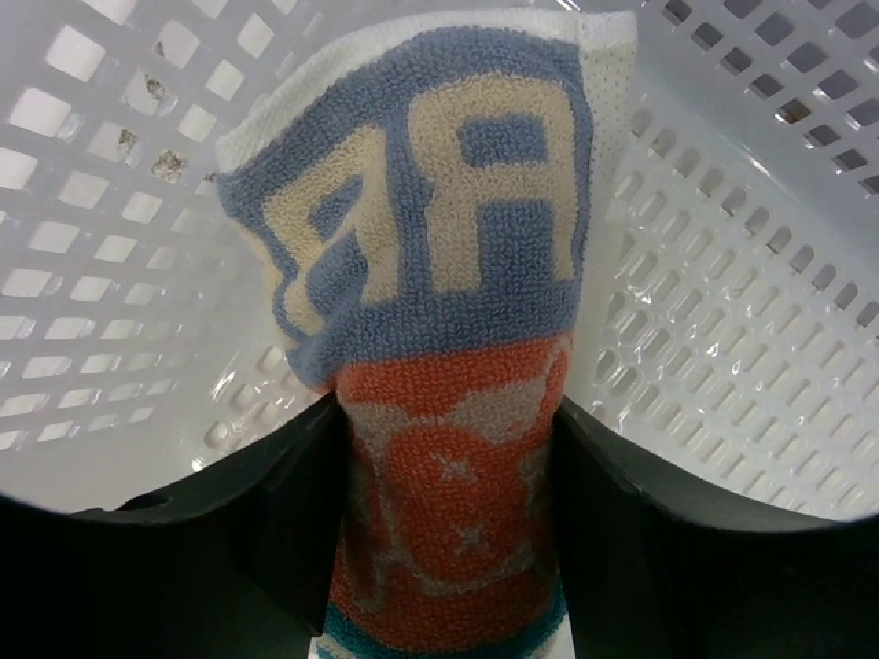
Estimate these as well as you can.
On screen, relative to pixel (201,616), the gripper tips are higher.
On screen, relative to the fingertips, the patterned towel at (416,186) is higher.
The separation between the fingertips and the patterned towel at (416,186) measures 69 mm.
